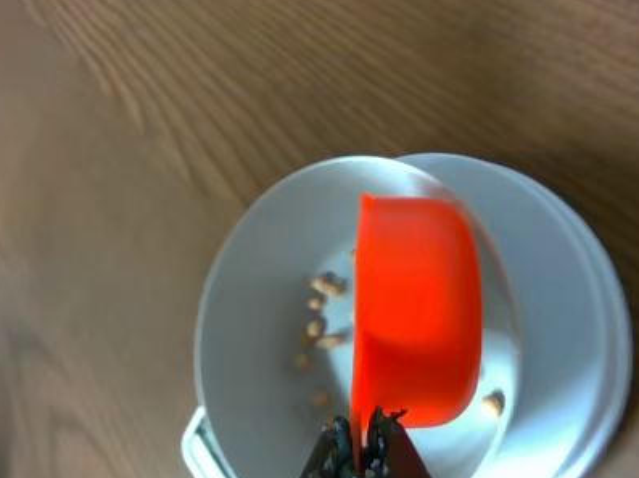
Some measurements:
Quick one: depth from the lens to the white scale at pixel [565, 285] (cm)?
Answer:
about 17.1 cm
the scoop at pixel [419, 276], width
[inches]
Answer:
about 1.1 in
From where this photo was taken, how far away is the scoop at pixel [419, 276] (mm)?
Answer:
about 118 mm
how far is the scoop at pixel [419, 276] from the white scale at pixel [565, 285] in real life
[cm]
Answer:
about 7.7 cm
